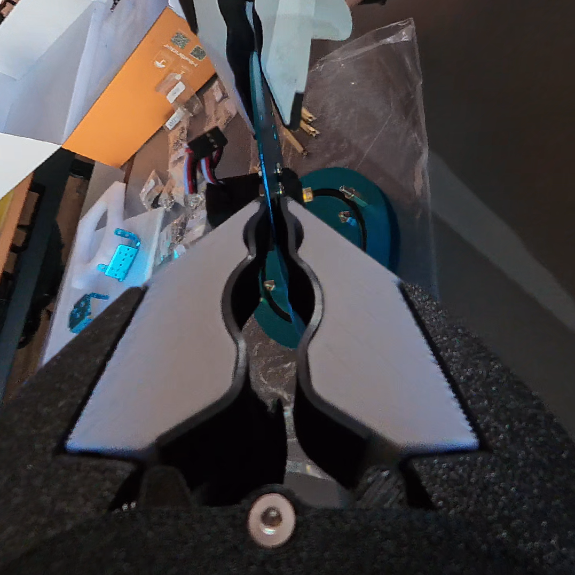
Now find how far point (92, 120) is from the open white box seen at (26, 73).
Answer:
Just about 467 millimetres.
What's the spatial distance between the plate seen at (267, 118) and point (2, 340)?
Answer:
roughly 1343 millimetres
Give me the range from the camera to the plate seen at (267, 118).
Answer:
158 millimetres or so.
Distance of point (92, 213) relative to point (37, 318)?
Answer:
approx 1107 millimetres
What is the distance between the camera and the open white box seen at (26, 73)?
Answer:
Somewhere near 831 millimetres.
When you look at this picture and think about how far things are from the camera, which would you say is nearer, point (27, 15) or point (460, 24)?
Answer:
It's point (460, 24).
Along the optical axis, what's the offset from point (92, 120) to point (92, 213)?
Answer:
It's 86 millimetres farther away.
